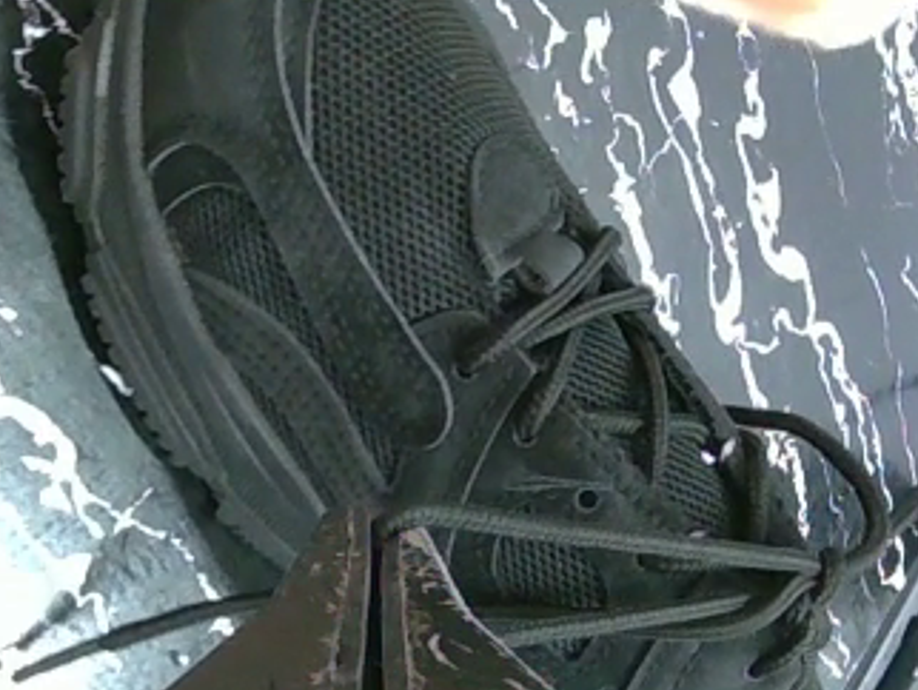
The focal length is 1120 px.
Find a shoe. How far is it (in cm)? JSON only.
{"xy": [357, 292], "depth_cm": 18.8}
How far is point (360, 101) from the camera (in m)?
0.183
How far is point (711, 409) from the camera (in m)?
0.205
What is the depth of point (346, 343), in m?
0.192
